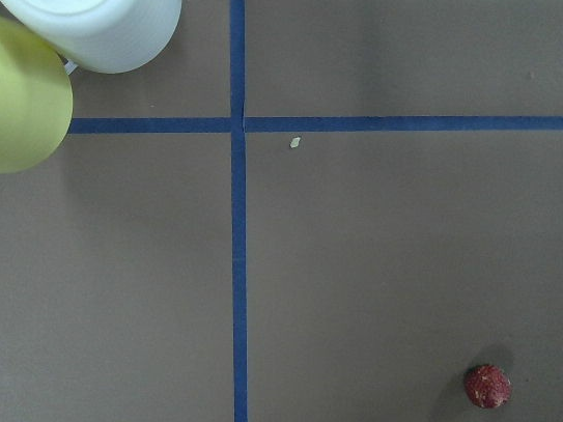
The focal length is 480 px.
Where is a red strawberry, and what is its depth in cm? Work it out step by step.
Pixel: (487, 387)
Edges: (480, 365), (494, 407)
Size in the image = √((494 - 480)² + (407 - 365)²) = 44 px
Physical size ≈ 3.0 cm
Distance from the camera = focal length · physical size / size in the image = 480 · 3.0 / 44 = 32.7 cm
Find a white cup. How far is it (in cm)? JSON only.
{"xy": [108, 22], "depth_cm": 17.0}
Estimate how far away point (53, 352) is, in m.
0.34
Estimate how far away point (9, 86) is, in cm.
17.6
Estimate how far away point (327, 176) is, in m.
0.33
